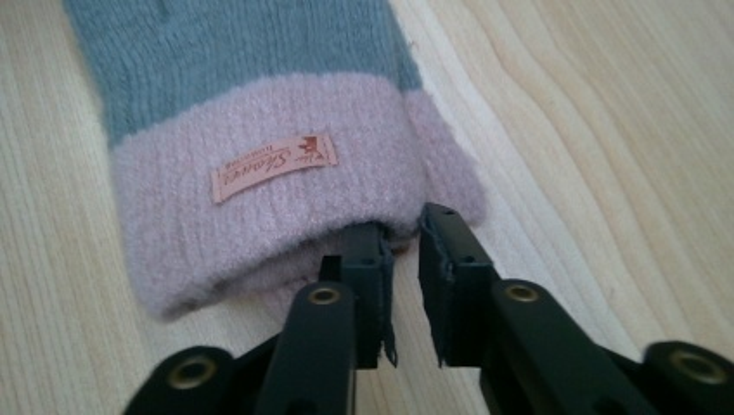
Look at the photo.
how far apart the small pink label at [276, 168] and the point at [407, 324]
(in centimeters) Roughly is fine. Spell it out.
seven centimetres

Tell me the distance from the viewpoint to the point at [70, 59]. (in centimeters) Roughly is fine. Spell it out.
thirteen centimetres

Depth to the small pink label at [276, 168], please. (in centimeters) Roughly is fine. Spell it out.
nine centimetres

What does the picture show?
A black gripper reaches toward a blue-green and pink knitted item with a small label, lying on a light wood-grain surface.

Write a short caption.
A robotic gripper at the edge of a two-tone knitted item.

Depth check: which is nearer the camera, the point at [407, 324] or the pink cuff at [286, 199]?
the pink cuff at [286, 199]

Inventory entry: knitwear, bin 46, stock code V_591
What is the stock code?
V_591

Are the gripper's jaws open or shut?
Slightly open

